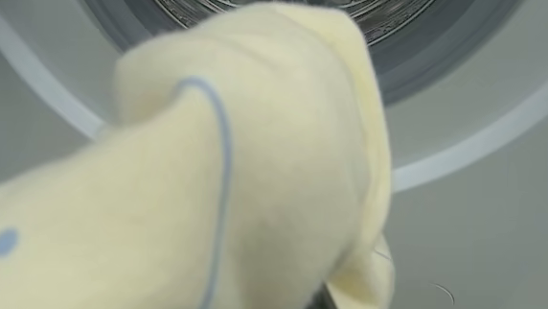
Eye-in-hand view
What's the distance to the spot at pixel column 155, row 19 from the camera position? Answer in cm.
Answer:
Approximately 36.8cm.
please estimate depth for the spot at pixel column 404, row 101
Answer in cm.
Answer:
Approximately 38.4cm.
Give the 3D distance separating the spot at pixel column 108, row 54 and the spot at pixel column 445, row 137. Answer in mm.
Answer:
Approximately 283mm.
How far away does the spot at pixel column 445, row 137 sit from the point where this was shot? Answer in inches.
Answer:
Approximately 15.7in.
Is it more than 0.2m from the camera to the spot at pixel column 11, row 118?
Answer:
Yes.
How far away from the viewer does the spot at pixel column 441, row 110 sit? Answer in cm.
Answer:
Approximately 38.6cm.
